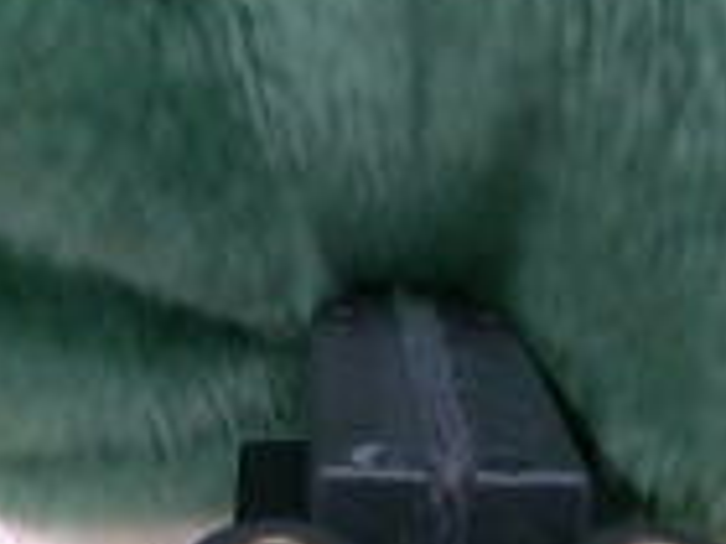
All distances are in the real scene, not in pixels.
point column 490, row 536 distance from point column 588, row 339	2.0 cm
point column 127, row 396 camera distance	9.0 cm
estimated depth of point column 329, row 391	8.1 cm
